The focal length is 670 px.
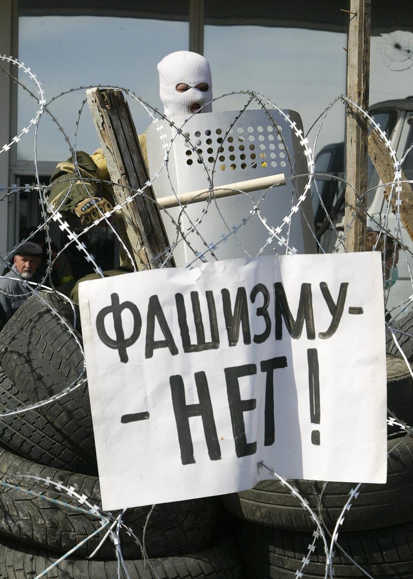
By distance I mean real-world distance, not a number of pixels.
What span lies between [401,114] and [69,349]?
16.2ft

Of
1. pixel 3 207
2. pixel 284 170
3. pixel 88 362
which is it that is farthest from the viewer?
pixel 3 207

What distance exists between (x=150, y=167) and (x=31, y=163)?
131 inches

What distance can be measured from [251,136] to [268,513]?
71.5 inches

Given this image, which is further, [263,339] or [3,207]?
[3,207]

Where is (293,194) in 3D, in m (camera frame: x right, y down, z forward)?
(0.40, -0.44, 3.09)

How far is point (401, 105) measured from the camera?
637 cm

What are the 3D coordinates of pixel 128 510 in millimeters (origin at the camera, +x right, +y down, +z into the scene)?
(-255, 725, 2195)

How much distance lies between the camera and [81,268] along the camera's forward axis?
5875mm

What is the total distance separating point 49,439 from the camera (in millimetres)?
2512

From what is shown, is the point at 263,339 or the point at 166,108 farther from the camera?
the point at 166,108

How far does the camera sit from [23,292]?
4.76 m

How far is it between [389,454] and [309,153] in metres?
0.97

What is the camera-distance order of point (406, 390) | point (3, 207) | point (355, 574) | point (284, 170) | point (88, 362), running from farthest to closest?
point (3, 207)
point (284, 170)
point (406, 390)
point (355, 574)
point (88, 362)

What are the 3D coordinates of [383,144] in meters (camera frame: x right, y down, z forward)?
(1.05, -0.86, 3.98)

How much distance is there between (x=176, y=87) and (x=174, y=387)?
2225 millimetres

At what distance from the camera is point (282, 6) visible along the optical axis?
6.68 metres

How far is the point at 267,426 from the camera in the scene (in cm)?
174

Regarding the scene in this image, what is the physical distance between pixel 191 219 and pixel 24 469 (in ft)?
4.49

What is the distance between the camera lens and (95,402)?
1.65m

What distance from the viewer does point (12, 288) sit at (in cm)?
479

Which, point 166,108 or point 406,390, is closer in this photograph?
point 406,390

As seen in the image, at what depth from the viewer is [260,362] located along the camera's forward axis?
1728 millimetres
